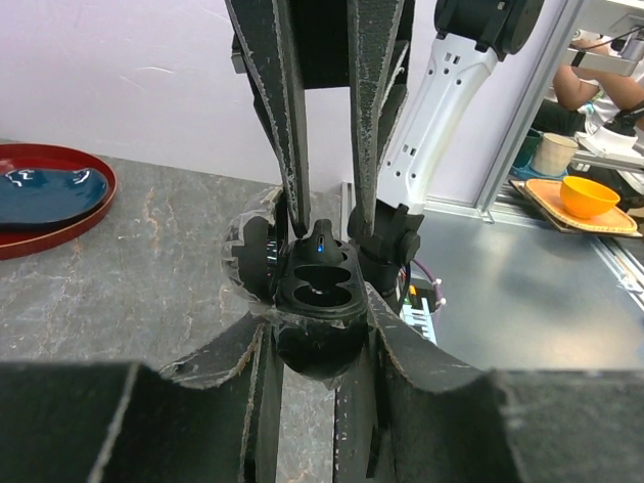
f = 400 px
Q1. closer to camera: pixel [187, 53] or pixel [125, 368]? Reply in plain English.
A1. Pixel [125, 368] is the nearer one.

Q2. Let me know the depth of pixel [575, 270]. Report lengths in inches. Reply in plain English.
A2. About 27.9 inches.

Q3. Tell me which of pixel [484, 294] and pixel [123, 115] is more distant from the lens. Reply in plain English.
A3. Pixel [123, 115] sits farther back.

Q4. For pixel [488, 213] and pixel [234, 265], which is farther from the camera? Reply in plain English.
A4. Probably pixel [488, 213].

